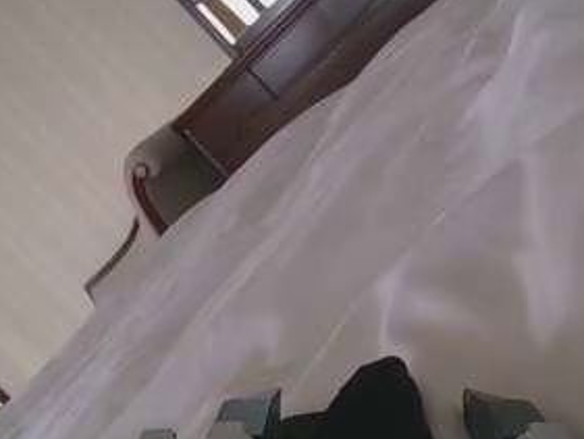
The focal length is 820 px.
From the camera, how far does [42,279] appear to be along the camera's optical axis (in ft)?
13.581

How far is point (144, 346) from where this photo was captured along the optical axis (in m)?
0.628

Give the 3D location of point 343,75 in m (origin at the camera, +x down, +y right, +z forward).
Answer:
(-0.516, 0.191, 2.946)

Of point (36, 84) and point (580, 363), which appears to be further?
point (36, 84)

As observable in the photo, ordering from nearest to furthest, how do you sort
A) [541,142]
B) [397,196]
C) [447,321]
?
1. [447,321]
2. [541,142]
3. [397,196]

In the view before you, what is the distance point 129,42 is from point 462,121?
10.824 ft

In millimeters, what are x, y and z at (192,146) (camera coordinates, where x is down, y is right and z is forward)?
(-281, -384, 3212)

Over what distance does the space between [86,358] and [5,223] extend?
10.816ft

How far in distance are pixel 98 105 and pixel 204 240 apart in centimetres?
295.1

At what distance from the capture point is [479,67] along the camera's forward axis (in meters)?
0.525

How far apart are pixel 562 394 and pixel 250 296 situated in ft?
1.041

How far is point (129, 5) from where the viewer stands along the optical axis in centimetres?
352.5

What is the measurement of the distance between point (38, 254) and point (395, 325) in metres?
4.031

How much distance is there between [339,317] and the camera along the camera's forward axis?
0.361 m

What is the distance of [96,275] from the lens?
405.1cm

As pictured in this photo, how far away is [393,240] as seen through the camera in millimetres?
386

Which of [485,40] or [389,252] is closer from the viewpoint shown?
[389,252]

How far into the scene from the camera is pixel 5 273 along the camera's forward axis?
164.30 inches

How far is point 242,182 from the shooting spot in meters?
1.229

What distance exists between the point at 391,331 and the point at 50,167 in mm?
3818

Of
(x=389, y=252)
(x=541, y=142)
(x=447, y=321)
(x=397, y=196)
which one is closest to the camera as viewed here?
(x=447, y=321)

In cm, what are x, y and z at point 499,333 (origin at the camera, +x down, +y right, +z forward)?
(3.1, 5.6, 21.6)

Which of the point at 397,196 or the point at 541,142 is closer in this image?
the point at 541,142
